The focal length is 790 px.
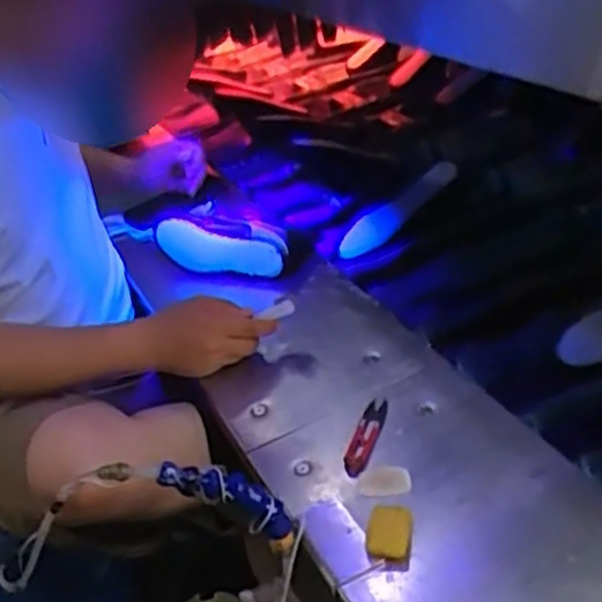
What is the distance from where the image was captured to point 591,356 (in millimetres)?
895

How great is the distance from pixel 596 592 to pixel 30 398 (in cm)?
62.5

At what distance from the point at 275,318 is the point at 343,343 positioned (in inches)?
3.30

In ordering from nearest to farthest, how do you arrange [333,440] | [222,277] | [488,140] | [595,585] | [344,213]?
1. [595,585]
2. [333,440]
3. [222,277]
4. [344,213]
5. [488,140]

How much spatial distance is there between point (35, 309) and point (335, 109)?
99.4 centimetres

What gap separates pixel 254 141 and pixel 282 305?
757mm

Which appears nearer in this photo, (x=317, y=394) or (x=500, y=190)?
(x=317, y=394)

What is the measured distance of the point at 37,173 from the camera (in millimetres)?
956

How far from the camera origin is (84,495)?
2.509 feet

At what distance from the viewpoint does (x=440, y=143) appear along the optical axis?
4.748 ft

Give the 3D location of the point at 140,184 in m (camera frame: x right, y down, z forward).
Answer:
(-0.257, -0.186, 1.265)

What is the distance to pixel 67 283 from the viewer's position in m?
1.002

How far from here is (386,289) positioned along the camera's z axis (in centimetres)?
107.9

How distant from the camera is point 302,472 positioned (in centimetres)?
76.0

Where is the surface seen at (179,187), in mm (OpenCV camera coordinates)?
(-190, -176, 1240)

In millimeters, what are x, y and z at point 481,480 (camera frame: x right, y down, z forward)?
(161, 160, 716)

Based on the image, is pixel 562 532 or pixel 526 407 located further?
pixel 526 407

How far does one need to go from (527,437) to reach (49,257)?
1.977ft

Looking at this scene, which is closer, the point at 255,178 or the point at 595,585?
the point at 595,585

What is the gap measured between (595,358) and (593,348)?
13 mm

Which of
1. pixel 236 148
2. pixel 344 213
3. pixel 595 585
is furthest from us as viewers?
pixel 236 148

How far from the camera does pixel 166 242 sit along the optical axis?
3.763ft

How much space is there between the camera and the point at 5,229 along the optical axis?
92.7 cm
